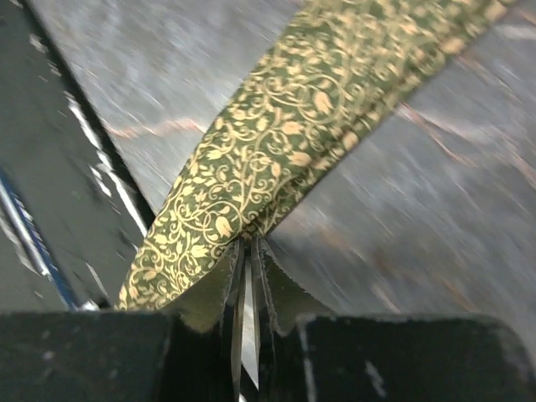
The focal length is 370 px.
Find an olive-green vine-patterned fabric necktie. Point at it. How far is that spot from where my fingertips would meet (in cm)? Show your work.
Where the fingertips would meet: pixel (247, 246), depth: about 15.0 cm
Olive-green vine-patterned fabric necktie: pixel (357, 50), depth: about 12.6 cm
Forward = object depth - fingertip depth = 12.6 - 15.0 = -2.4 cm
Right of the fingertips: about 3.8 cm
Down from the fingertips: about -7.0 cm
Distance = sqrt(forward^2 + right^2 + down^2) = sqrt((-2.4)^2 + 3.8^2 + (-7.0)^2) = 8.3 cm
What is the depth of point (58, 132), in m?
0.178
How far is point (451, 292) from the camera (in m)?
0.132
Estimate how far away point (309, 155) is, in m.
0.131
